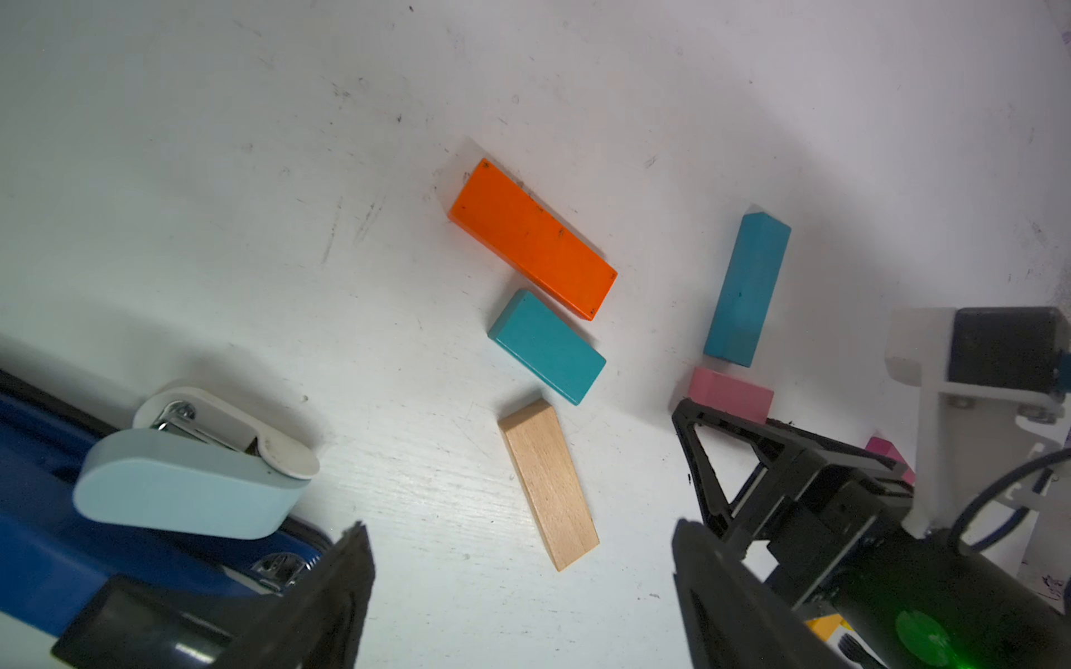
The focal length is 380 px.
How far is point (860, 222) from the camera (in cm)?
29.0
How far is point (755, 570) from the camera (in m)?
0.299
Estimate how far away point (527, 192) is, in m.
0.194
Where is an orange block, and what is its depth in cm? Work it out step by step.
Location: (496, 212)
Endpoints: (464, 186), (606, 294)
Size in pixels = sqrt((606 - 464)^2 + (294 - 186)^2) = 178 px
True size: about 8.8 cm
Distance from the camera = focal length * true size / size in pixels = 380 * 8.8 / 178 = 18.8 cm
